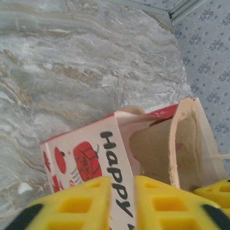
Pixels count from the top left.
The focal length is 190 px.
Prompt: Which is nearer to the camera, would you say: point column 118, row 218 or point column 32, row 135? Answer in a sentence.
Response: Depth-wise, of point column 118, row 218 and point column 32, row 135, the nearer is point column 118, row 218.

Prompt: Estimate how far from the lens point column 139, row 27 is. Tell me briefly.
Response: Point column 139, row 27 is at a depth of 57.9 centimetres.

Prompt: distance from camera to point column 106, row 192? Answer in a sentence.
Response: The photo places point column 106, row 192 at a depth of 7.3 centimetres.

